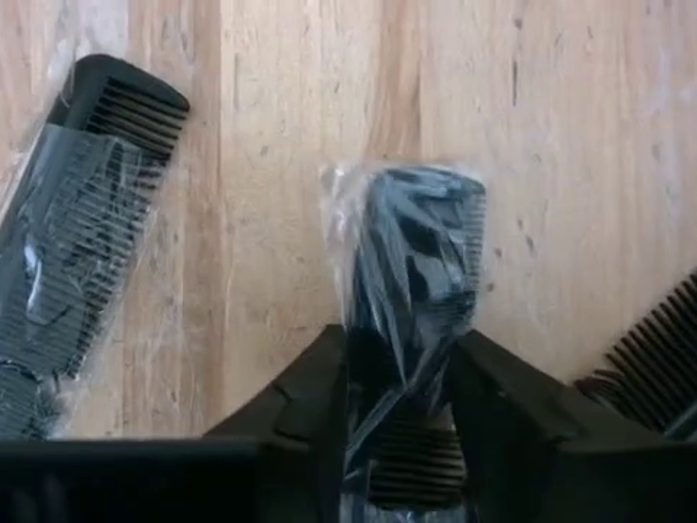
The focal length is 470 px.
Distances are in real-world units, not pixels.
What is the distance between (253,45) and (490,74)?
56mm

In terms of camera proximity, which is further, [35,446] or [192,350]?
[192,350]

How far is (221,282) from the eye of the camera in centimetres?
10.4

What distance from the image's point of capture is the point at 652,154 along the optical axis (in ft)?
0.358

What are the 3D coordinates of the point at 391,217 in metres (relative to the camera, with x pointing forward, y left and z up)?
(0.094, -0.009, 0.009)

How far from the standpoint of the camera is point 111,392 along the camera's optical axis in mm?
113

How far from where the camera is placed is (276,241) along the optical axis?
0.103 m

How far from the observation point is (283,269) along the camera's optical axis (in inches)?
4.07

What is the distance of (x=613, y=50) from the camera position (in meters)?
0.108

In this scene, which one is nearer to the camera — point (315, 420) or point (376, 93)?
point (315, 420)

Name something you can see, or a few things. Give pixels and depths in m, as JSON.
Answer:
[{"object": "wrapped comb", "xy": [413, 275], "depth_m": 0.094}]

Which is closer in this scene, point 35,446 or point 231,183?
point 35,446

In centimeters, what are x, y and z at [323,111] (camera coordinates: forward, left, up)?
(10.8, 0.6, 3.5)

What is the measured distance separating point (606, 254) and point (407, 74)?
64mm

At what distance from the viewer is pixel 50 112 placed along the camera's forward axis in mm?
108

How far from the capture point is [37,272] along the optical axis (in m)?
0.107

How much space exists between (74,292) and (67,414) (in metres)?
0.032

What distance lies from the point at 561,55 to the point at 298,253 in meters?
0.077
